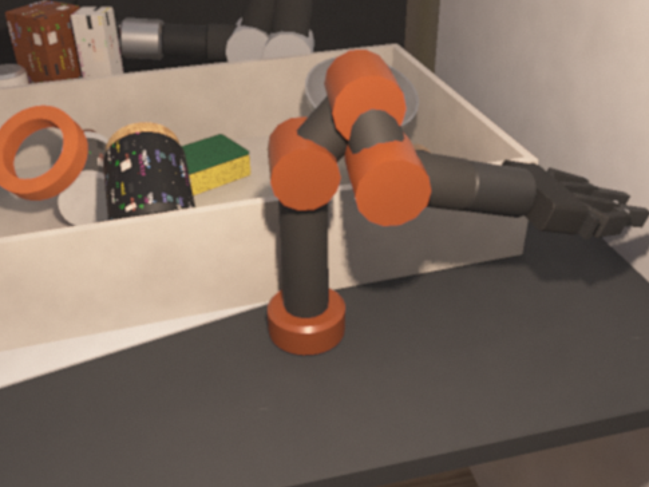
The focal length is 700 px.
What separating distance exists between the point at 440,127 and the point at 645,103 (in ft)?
0.893

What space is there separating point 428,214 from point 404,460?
10.40 inches

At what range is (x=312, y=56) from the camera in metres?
1.018

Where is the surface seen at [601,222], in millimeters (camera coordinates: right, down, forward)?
(232, -18, 596)

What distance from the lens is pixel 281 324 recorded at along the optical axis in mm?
660

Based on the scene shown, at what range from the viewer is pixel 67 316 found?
0.675 meters

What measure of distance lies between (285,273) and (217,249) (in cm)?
8.2

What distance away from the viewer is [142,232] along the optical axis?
0.649 meters

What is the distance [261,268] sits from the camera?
71.1cm

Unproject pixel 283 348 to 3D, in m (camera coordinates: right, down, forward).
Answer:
(-0.040, 0.100, 0.673)

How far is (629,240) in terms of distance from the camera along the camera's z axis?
2.579 ft

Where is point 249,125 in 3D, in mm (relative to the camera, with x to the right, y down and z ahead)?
(-112, -178, 1047)

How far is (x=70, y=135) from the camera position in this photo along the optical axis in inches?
31.20

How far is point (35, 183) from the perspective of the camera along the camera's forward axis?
0.781m

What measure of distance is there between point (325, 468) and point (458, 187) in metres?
0.246

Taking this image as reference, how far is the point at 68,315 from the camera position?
67.5 cm
